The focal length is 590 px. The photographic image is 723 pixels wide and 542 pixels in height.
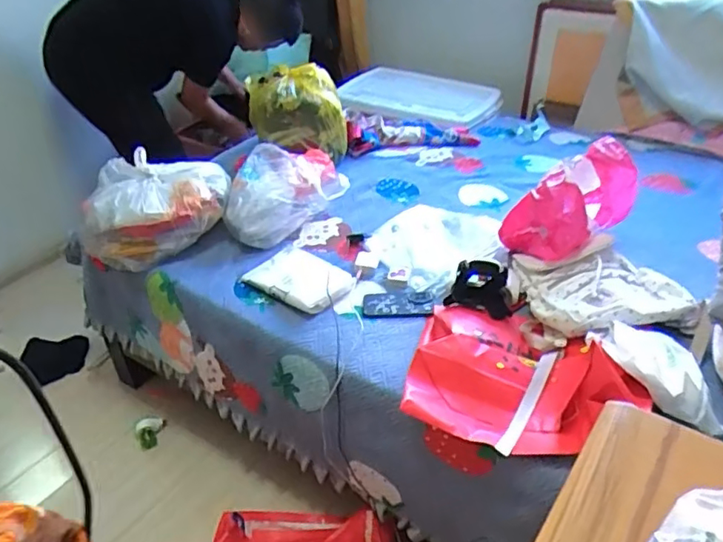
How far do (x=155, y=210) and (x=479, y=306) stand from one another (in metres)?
0.800

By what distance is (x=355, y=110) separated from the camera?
2055 millimetres

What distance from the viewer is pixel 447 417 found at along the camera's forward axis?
1076mm

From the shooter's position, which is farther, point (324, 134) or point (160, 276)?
point (324, 134)

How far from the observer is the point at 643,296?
1.273 m

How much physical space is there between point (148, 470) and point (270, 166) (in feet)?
3.169

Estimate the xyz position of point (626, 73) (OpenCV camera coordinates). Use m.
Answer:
(0.999, -0.745, 2.233)

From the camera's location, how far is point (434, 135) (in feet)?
6.921

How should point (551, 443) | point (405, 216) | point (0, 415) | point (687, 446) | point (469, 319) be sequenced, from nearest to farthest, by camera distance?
point (687, 446)
point (551, 443)
point (469, 319)
point (405, 216)
point (0, 415)

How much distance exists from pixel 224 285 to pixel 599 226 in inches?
37.75

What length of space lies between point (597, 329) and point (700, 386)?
19.9cm

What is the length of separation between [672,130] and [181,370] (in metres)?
1.870

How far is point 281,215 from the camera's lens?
1.550m

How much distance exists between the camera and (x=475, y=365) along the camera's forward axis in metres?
1.144

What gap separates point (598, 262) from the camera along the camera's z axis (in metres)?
1.344

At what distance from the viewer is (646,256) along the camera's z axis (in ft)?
4.831

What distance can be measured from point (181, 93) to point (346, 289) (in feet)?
3.447

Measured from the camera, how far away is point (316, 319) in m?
1.342

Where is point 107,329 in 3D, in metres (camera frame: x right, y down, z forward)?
(-0.711, 0.164, 1.654)

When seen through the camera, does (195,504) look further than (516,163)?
No

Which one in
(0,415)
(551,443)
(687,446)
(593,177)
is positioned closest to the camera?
(687,446)

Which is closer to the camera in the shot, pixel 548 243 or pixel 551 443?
pixel 551 443

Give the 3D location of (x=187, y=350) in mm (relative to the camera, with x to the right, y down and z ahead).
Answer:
(-441, 201, 1496)
